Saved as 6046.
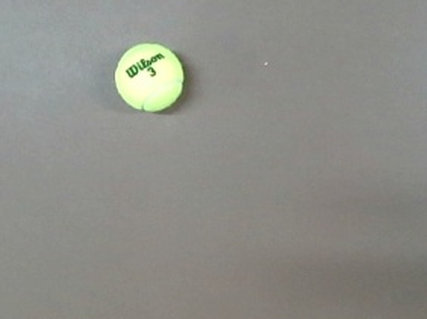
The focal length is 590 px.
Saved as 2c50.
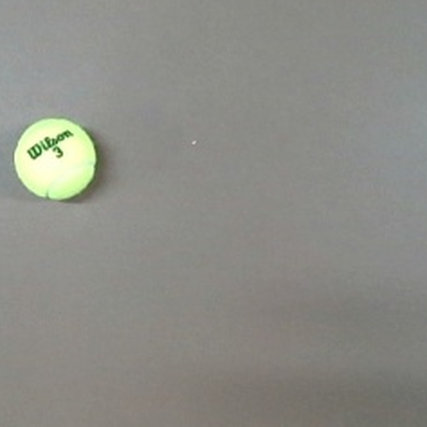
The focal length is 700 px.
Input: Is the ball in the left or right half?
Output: left
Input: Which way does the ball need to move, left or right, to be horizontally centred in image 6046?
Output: right
